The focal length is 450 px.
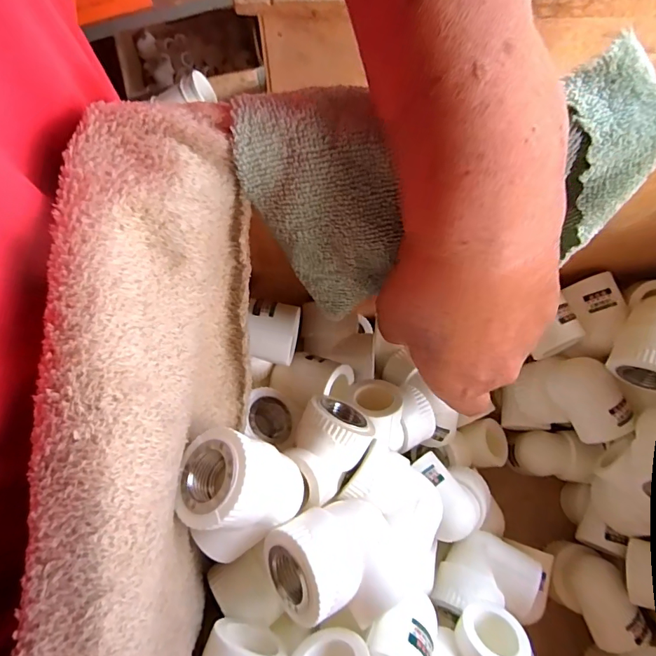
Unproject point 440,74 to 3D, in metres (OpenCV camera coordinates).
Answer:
(0.034, -0.076, 0.135)

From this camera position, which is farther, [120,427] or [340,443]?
[340,443]

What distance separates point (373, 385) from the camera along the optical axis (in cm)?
29.0

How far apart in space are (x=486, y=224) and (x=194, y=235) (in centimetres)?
10.7

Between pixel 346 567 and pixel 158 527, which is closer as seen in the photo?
pixel 158 527

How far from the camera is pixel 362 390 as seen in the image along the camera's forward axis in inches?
11.31

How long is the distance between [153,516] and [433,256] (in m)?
0.12

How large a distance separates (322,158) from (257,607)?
8.03 inches

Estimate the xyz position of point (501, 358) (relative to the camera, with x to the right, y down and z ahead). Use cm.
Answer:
(7.5, 1.3, 19.5)

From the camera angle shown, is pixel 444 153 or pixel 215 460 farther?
pixel 215 460

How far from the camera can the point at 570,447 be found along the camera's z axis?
1.109 ft

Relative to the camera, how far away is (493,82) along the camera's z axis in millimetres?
135

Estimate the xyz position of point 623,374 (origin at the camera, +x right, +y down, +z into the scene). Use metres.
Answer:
(0.183, 0.029, 0.278)

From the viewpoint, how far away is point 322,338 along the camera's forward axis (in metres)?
0.31

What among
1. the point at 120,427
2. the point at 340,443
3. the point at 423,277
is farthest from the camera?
the point at 340,443

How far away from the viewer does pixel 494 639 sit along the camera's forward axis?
0.23 meters

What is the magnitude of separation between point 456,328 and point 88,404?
0.13 metres

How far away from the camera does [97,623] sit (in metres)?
0.12

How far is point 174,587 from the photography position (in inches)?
6.89

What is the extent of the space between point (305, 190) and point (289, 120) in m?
0.03

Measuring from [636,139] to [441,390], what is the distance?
0.13 m

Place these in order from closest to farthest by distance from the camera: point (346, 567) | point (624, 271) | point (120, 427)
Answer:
point (120, 427), point (346, 567), point (624, 271)

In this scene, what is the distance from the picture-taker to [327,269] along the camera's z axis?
0.21m
